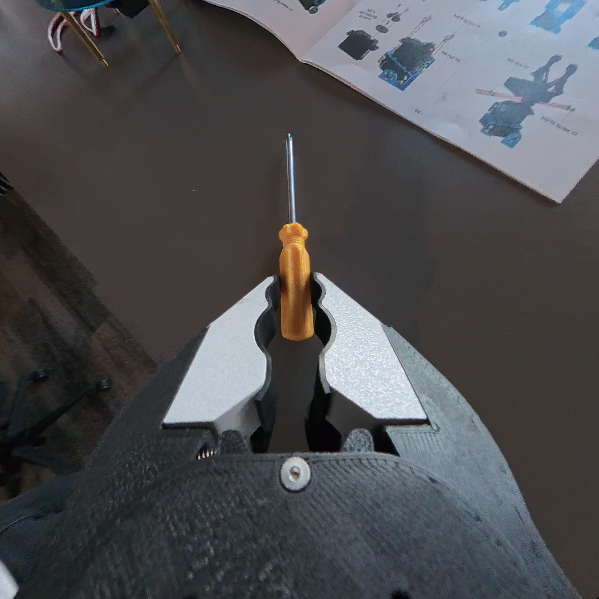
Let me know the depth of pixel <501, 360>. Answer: Approx. 13.2 cm
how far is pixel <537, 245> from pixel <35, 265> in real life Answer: Approx. 226.2 cm
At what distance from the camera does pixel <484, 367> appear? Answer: Approx. 13.2 cm
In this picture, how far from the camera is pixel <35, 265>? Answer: Approx. 154.8 cm
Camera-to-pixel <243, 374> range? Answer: Approx. 7.6 cm
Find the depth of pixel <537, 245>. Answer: Approx. 14.3 cm
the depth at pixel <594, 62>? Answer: Approx. 16.4 cm
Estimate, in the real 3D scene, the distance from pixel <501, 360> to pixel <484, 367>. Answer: Approx. 1.0 cm
